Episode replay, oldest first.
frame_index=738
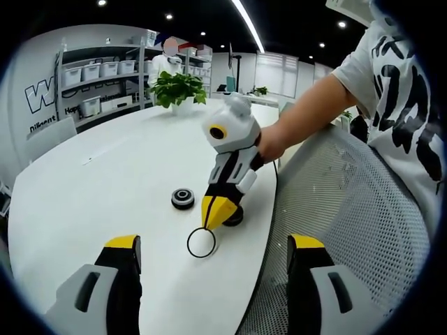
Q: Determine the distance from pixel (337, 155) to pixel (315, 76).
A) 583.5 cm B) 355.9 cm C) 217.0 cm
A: A
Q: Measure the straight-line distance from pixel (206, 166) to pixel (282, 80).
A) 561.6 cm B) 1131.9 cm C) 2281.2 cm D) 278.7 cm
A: A
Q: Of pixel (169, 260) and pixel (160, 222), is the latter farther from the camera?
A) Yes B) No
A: A
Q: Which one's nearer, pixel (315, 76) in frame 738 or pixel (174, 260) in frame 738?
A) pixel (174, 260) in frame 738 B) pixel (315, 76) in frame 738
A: A
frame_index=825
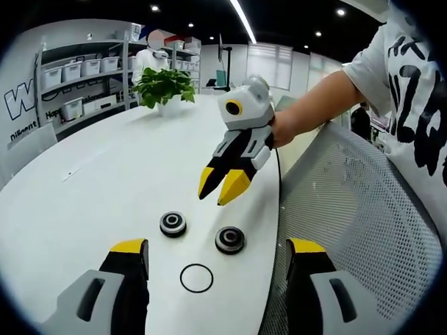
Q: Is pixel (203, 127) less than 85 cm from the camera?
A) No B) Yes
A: B
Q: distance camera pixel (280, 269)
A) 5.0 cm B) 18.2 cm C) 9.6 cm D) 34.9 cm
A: B
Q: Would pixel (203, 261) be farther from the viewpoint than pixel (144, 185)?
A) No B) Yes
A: A
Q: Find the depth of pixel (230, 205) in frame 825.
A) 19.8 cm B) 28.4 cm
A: B
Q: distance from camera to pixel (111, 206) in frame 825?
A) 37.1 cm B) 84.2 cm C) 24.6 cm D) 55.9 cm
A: C
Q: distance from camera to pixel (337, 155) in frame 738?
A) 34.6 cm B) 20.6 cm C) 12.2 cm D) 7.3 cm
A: B
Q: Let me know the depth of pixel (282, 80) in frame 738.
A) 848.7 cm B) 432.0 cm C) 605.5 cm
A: B
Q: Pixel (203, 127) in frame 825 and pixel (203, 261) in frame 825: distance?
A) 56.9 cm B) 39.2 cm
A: A
